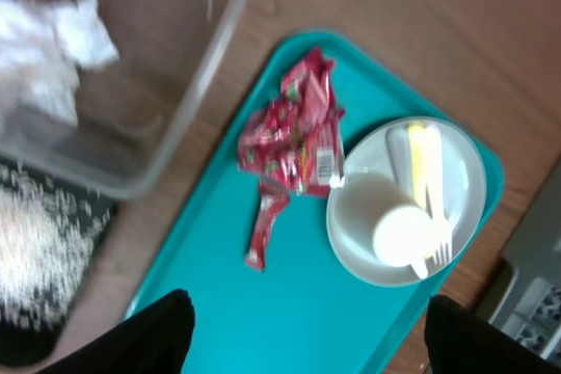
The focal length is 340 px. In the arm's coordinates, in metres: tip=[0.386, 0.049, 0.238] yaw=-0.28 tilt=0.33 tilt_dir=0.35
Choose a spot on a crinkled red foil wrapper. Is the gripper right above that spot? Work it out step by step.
Crinkled red foil wrapper: pixel (290, 141)
Where the gripper would land: (244, 164)
Gap right in the picture ≈ 0.039 m
Gap up in the picture ≈ 0.021 m
Picture right, in the arm's axes = (cos(yaw), sin(yaw)) = (cos(-0.28), sin(-0.28)) = (0.961, -0.276)
Picture up, in the arm's axes = (-sin(yaw), cos(yaw)) = (0.276, 0.961)
Move = gap right · picture right + gap up · picture up = 0.039 · (0.961, -0.276) + 0.021 · (0.276, 0.961) = (0.043, 0.009) m
Target = tip + move = (0.386, 0.049) + (0.043, 0.009) = (0.429, 0.058) m
Distance to move = √(0.043² + 0.009²) = 0.044 m
Lined up (within 0.02 m)? 0.044 ≥ 0.02, so no
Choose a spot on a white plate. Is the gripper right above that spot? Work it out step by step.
White plate: pixel (368, 160)
Where the gripper would land: (244, 164)
Gap right in the picture ≈ 0.125 m
Gap up in the picture ≈ -0.005 m
Picture right, in the arm's axes = (cos(yaw), sin(yaw)) = (cos(-0.28), sin(-0.28)) = (0.961, -0.276)
Picture up, in the arm's axes = (-sin(yaw), cos(yaw)) = (0.276, 0.961)
Move = gap right · picture right + gap up · picture up = 0.125 · (0.961, -0.276) + (-0.005) · (0.276, 0.961) = (0.119, -0.039) m
Target = tip + move = (0.386, 0.049) + (0.119, -0.039) = (0.505, 0.010) m
Distance to move = √(0.119² + (-0.039)²) = 0.125 m
Lined up (within 0.02 m)? 0.125 ≥ 0.02, so no
